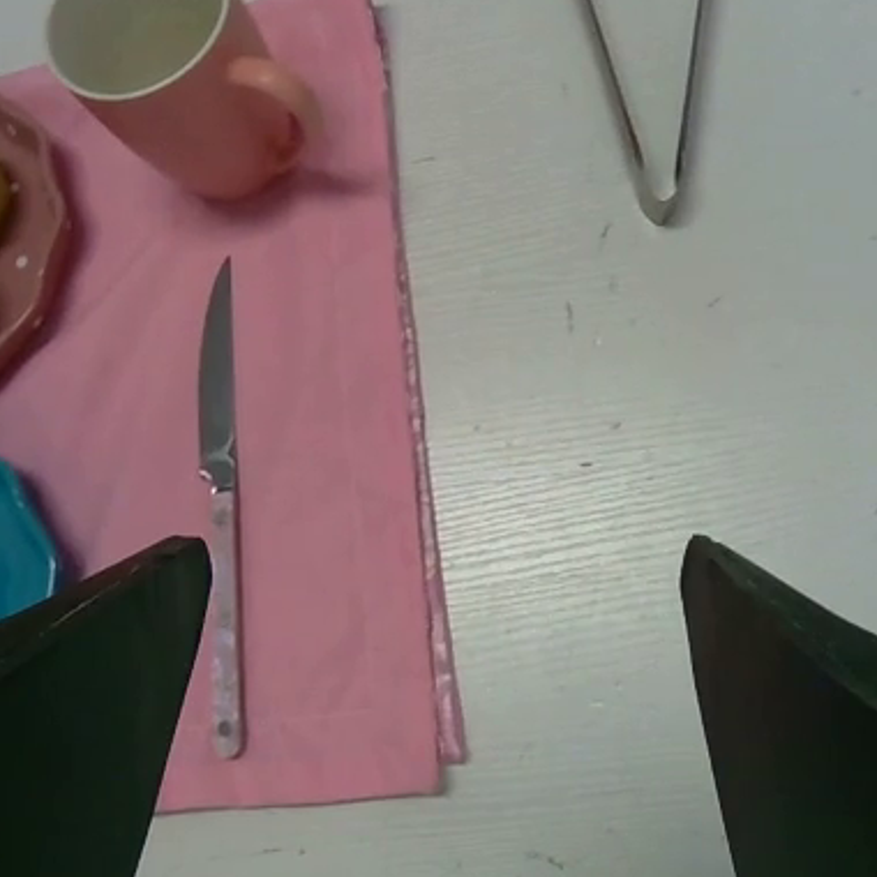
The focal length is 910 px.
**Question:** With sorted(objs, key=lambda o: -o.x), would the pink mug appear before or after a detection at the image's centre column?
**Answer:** after

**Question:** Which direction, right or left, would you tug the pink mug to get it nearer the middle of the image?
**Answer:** right

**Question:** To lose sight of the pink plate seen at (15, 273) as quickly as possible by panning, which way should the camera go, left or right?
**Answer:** right

